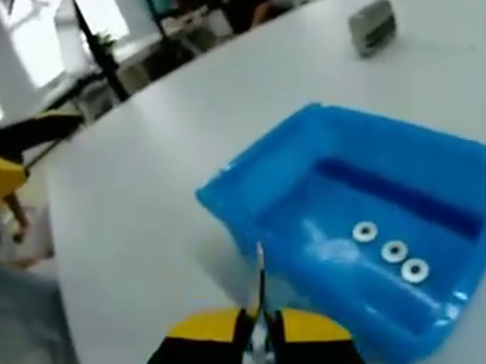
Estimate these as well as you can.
Query: Camera-to-container seen at (366, 211) range? No need to be exact.
Result: approx. 20 centimeters
Query: Assess if the spot at (97, 6) is at a larger distance from the camera than the spot at (100, 105). Return a boolean.
Result: true
Query: distance the container seen at (366, 211) and the spot at (113, 272)
No need to be exact.
Result: approx. 22 centimeters
Query: checking depth order, the spot at (387, 311) or the spot at (473, 19) nearer the camera?
Result: the spot at (387, 311)
Query: depth from camera for the spot at (240, 263)
No need to be exact.
Result: approx. 21 centimeters
Query: Is distance camera to the spot at (113, 272) smaller than 30 centimeters? Return a boolean.
Result: true
Query: From this vantage point, how far off is the spot at (12, 71)? No need to be exact.
Result: approx. 284 centimeters
Query: The spot at (240, 263) to the spot at (12, 71), how far? No need to be exact.
Result: approx. 426 centimeters
